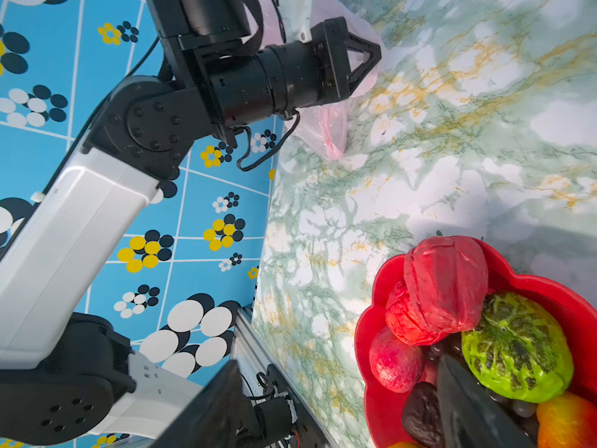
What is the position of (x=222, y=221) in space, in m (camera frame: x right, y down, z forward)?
(-0.180, -0.007, 0.722)

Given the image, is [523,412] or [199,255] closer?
[523,412]

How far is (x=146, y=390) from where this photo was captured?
0.357m

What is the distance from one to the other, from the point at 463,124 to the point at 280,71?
20.6cm

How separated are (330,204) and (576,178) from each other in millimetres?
332

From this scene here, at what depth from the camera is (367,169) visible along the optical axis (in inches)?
16.27

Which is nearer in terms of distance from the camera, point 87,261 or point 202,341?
point 87,261

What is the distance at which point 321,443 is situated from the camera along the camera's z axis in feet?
1.495

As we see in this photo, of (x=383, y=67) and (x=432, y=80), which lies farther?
(x=383, y=67)

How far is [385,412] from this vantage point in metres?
0.316

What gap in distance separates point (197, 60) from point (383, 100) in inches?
10.36

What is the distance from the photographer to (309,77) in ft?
0.907

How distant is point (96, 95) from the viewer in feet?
1.825

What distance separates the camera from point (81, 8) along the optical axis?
0.519m

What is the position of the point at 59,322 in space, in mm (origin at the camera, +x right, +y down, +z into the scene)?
(-202, 79, 276)

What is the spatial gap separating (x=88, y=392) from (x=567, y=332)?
419mm

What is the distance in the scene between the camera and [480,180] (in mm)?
271

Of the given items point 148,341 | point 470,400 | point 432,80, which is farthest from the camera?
point 148,341

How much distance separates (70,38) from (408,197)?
0.613 meters

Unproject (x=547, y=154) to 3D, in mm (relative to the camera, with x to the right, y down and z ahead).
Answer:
(226, -59, 221)

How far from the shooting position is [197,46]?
0.772 ft

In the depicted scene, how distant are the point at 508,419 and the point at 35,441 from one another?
39.7 centimetres

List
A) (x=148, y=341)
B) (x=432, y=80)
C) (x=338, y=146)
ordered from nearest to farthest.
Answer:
1. (x=432, y=80)
2. (x=338, y=146)
3. (x=148, y=341)
